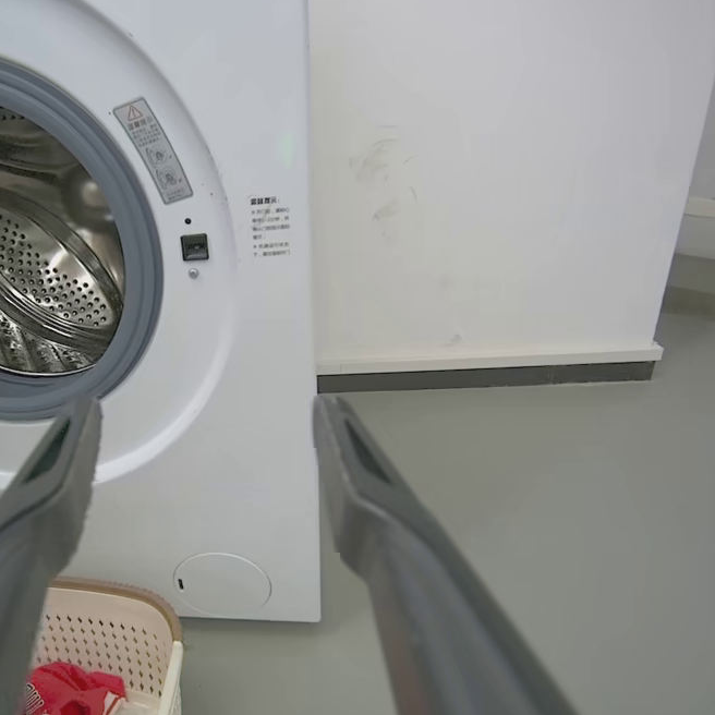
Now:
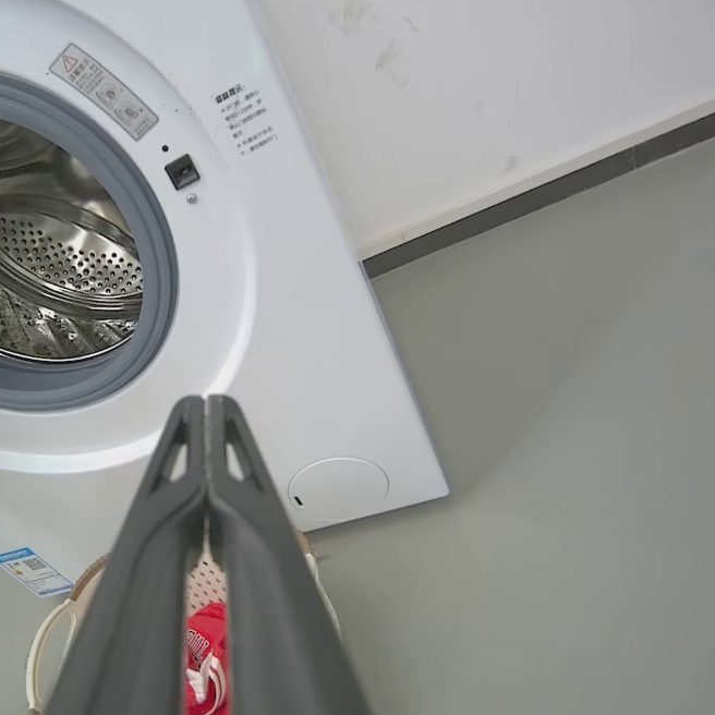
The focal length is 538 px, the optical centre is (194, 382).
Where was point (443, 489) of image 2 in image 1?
[315, 616]
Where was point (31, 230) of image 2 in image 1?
[14, 230]
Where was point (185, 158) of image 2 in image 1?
[202, 236]
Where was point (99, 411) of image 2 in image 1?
[23, 431]
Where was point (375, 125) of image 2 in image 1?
[356, 265]
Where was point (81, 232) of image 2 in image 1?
[62, 251]
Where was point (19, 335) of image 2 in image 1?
out of view
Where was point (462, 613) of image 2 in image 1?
out of view
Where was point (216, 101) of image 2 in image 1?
[250, 202]
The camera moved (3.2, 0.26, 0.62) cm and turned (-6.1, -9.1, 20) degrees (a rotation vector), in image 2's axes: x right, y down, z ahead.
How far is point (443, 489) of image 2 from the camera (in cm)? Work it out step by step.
Same point in image 1: (315, 616)
Lens distortion: small
Without the rotation = (315, 616) rotated by (6.1, 9.1, -20) degrees = (468, 493)
Disparity in x = 468 - 443 = 25 px
Pixels from centre = 468 - 194 = 274 px
Depth = (focal length * move right - pixels from centre * move ahead) / disparity = (538 * 3.2 - 274 * 0.62) / 25 = (1721.6 - 169.88) / 25 = 1551.72 / 25 = 62.1 cm
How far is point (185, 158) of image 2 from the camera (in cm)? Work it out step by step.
Same point in image 1: (202, 236)
Lens distortion: small
Without the rotation = (202, 236) rotated by (6.1, 9.1, -20) degrees = (225, 163)
Disparity in x = 225 - 185 = 40 px
Pixels from centre = 225 - 194 = 31 px
Depth = (focal length * move right - pixels from centre * move ahead) / disparity = (538 * 3.2 - 31 * 0.62) / 40 = (1721.6 - 19.22) / 40 = 1702.38 / 40 = 42.6 cm
